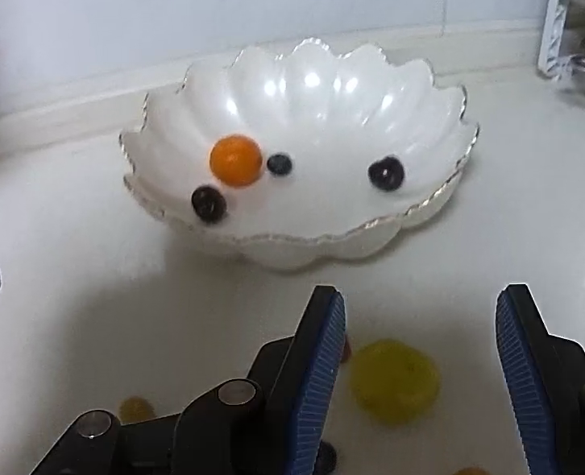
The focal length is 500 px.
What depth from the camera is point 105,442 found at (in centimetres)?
7.6

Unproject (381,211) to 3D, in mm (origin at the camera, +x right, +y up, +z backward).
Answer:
(68, 20, -375)

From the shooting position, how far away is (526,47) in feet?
1.78

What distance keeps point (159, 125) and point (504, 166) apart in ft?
1.03

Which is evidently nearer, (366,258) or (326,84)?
(366,258)

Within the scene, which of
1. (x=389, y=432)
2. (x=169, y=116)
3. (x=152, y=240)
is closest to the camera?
(x=389, y=432)

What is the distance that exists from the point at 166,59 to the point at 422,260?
34.5 centimetres

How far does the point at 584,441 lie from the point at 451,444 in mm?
206

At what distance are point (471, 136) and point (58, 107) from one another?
0.44m

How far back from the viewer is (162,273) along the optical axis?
14.67 inches

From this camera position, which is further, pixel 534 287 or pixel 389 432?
pixel 534 287

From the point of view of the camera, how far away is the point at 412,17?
512 mm

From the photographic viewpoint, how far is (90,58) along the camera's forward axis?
1.588 ft

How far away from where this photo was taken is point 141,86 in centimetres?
50.9

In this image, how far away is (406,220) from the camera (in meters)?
0.31

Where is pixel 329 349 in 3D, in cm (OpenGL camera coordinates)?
(0.7, -2.5, -10.8)

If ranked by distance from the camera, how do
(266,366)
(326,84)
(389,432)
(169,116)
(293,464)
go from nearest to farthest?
1. (293,464)
2. (266,366)
3. (389,432)
4. (169,116)
5. (326,84)

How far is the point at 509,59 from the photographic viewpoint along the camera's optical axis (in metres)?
0.55

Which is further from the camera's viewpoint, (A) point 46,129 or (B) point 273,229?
(A) point 46,129

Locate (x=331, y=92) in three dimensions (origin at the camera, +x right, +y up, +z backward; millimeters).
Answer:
(36, 143, -476)

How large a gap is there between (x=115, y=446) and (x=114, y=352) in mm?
269

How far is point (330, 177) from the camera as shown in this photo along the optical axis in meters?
0.42
